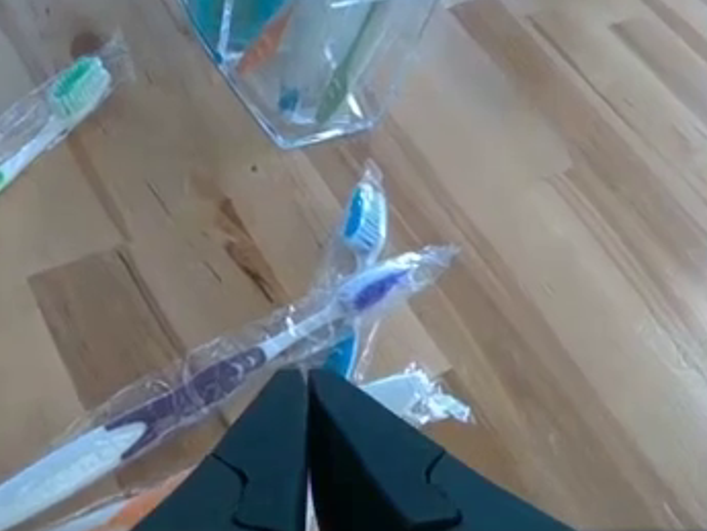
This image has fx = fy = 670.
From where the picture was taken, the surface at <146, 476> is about 20.2 cm away.
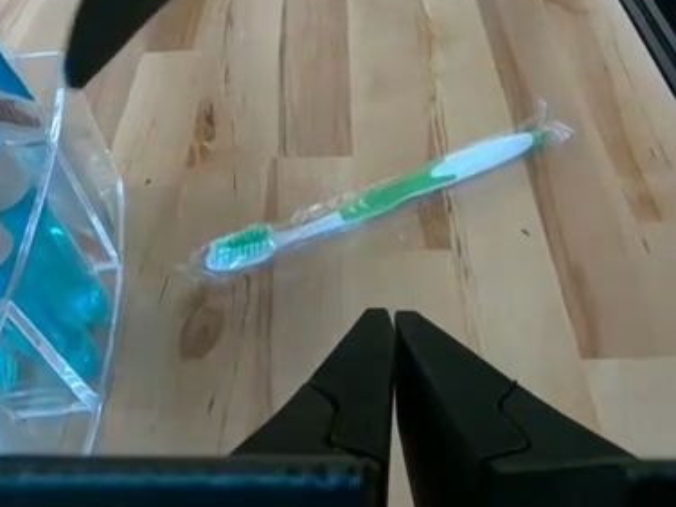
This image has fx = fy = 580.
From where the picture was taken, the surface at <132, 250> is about 27.8 cm away.
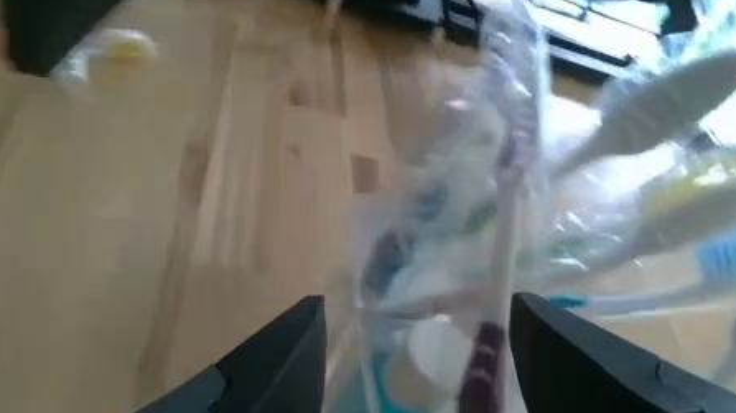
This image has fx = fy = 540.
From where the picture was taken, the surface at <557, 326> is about 8.7 cm away.
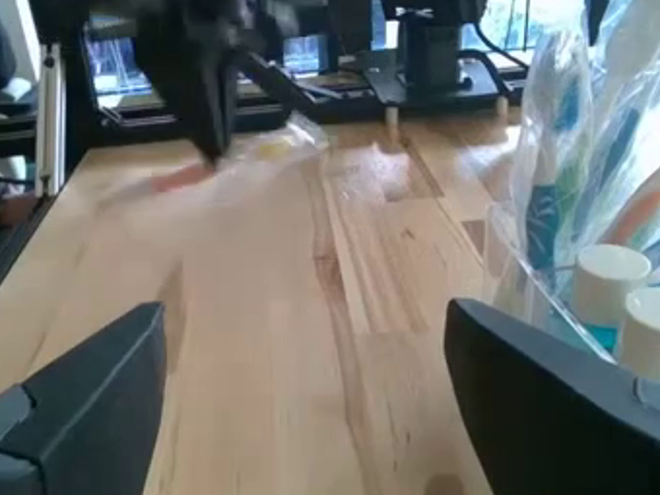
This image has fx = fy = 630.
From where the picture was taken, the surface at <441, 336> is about 33.6 cm away.
